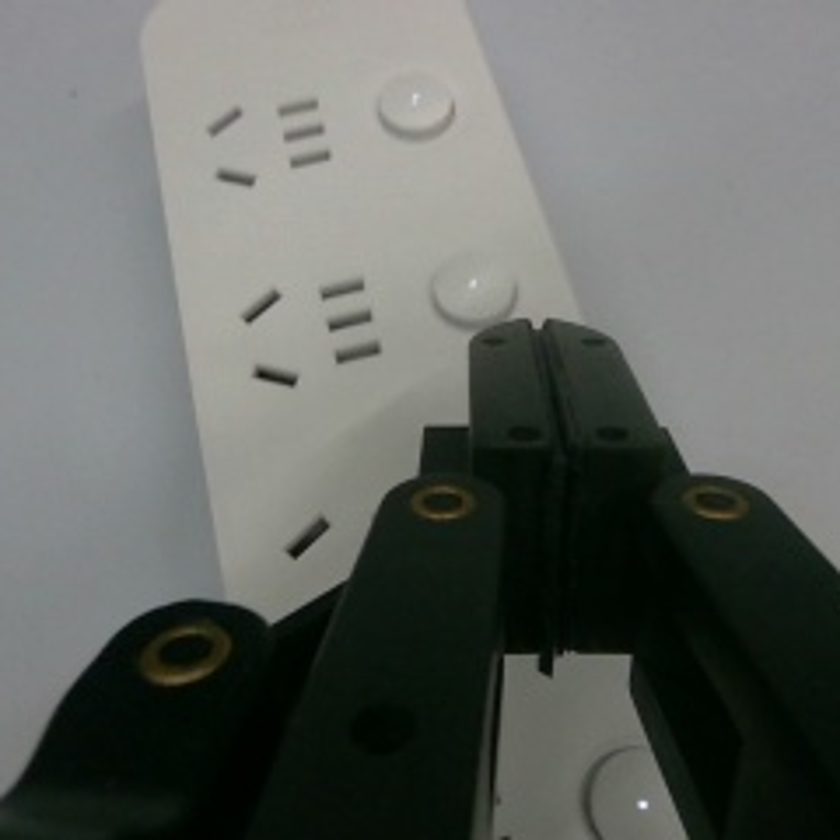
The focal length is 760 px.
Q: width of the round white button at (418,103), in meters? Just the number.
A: 0.014
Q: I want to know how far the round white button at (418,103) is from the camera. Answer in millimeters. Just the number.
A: 145
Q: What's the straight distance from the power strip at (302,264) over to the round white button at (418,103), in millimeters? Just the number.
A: 40
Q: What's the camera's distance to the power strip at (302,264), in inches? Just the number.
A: 5.3
